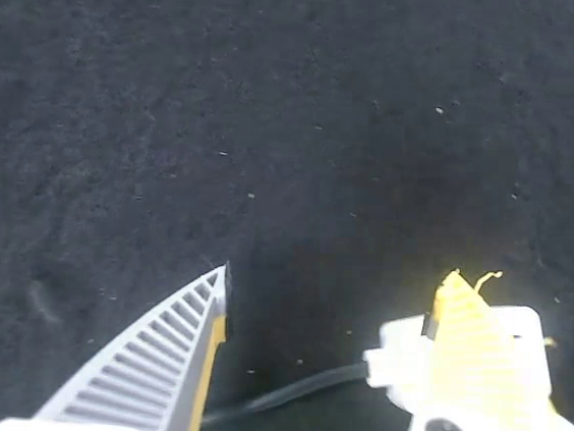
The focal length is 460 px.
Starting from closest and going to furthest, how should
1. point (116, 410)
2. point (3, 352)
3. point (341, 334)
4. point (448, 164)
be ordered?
point (116, 410), point (3, 352), point (341, 334), point (448, 164)

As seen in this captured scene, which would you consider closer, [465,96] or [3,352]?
[3,352]

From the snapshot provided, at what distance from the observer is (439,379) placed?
0.299 feet

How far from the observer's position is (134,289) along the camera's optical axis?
0.147 metres

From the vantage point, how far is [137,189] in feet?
0.504

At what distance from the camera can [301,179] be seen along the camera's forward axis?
0.549 feet

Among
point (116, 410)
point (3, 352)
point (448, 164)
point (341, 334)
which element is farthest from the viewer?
point (448, 164)

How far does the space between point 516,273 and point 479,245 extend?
1.8cm

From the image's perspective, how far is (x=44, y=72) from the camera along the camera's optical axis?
0.508 ft

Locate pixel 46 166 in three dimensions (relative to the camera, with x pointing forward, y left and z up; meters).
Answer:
(0.149, 0.078, 0.016)

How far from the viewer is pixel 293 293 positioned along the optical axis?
0.158 metres

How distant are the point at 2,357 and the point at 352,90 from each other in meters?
0.148

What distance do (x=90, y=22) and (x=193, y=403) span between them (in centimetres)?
13.6

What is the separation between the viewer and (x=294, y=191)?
166 millimetres

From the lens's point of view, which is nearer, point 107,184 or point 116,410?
point 116,410

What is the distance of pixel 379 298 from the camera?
16.5 centimetres

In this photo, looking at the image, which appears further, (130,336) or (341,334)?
(341,334)

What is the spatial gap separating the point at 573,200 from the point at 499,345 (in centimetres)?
12.6

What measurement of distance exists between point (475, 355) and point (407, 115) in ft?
0.363

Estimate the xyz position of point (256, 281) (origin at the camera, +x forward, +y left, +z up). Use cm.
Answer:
(15.6, 1.0, -2.2)

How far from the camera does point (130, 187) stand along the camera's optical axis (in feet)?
0.502

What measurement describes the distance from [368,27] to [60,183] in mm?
131

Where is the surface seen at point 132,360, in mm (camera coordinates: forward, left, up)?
(91, 30, -28)
